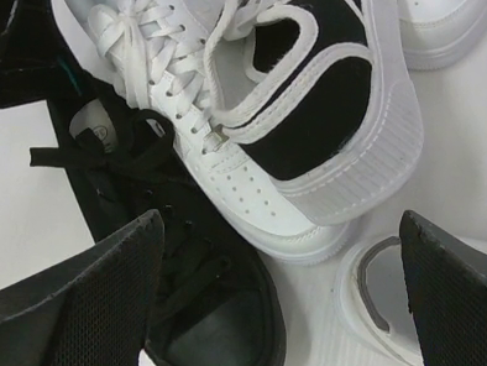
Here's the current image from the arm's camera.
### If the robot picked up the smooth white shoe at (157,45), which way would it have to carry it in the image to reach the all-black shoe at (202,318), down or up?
down

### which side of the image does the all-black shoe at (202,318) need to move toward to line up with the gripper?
right

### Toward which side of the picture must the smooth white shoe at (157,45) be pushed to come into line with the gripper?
right

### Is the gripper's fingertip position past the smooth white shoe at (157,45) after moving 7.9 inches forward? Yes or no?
yes

